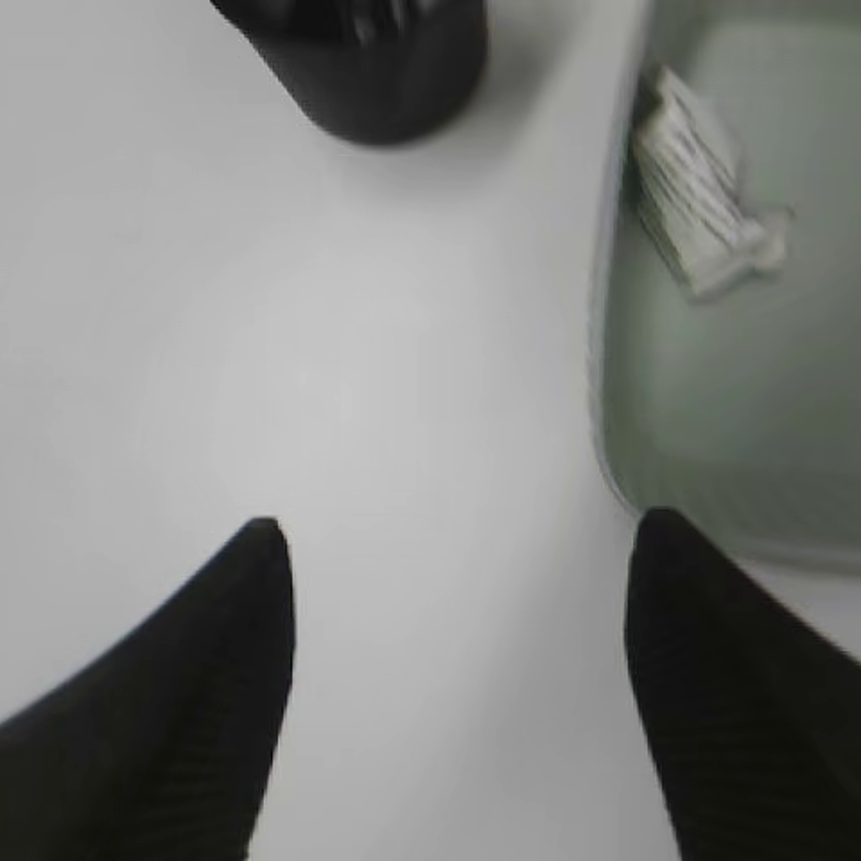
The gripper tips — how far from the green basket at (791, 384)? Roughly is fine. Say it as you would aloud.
two hundred twenty-nine millimetres

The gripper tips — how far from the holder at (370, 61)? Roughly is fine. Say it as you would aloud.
one hundred eighty-one millimetres

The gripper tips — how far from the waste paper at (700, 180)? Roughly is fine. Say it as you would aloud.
one hundred ninety-eight millimetres

